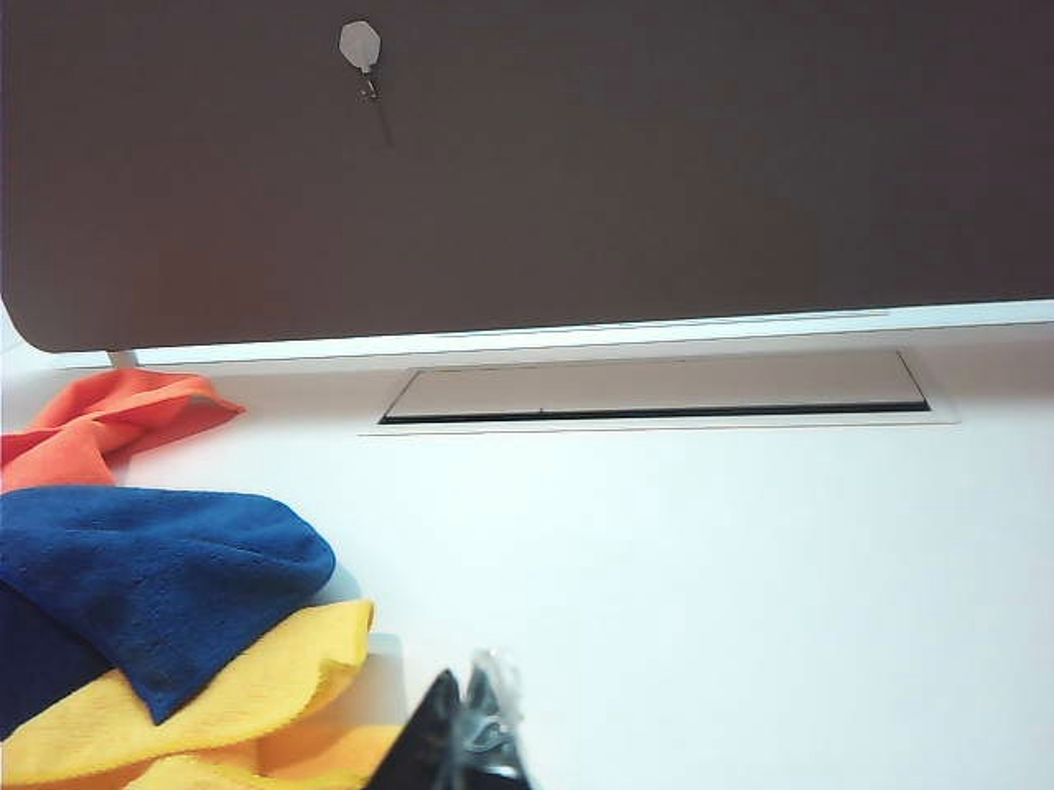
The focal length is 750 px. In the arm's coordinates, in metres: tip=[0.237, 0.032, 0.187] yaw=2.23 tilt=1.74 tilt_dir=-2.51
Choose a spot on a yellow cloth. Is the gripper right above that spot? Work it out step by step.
Yellow cloth: at (96, 739)
Going straight down, the gripper lands: below the image
Gap right in the image ≈ -0.166 m
Gap up in the image ≈ 0.124 m
Image right, in the arm's axes = (cos(yaw), sin(yaw)) = (cos(2.23), sin(2.23)) = (-0.612, 0.790)
Image up, in the arm's axes = (-sin(yaw), cos(yaw)) = (-0.790, -0.612)
Move = gap right × image right + gap up × image up = -0.166 × (-0.612, 0.790) + 0.124 × (-0.790, -0.612) = (0.004, -0.207) m
Goal = tip + move = (0.237, 0.032) + (0.004, -0.207) = (0.241, -0.175) m
Length of the move = √(0.004² + (-0.207)²) = 0.207 m
Lined up (within 0.02 m)? 0.207 ≥ 0.02, so no
